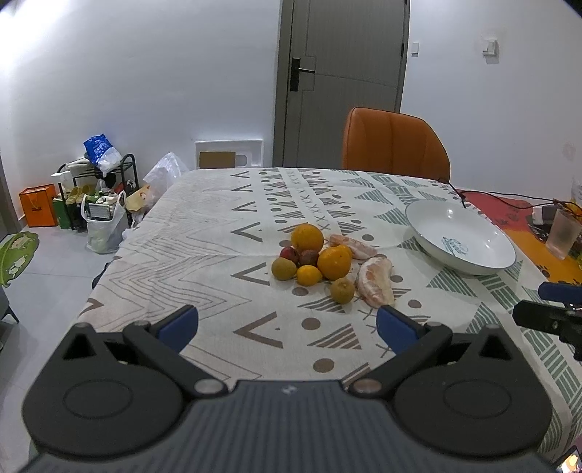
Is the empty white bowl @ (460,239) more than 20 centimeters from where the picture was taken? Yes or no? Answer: Yes
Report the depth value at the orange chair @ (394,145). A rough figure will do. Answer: 90 centimeters
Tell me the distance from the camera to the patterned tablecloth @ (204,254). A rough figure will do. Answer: 33 centimeters
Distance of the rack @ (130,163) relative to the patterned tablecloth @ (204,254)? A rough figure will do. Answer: 169 centimeters
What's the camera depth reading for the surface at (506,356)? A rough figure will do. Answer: 6 centimeters
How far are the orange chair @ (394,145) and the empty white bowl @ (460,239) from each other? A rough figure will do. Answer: 62 centimeters
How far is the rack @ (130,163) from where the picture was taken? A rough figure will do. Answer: 158 centimeters
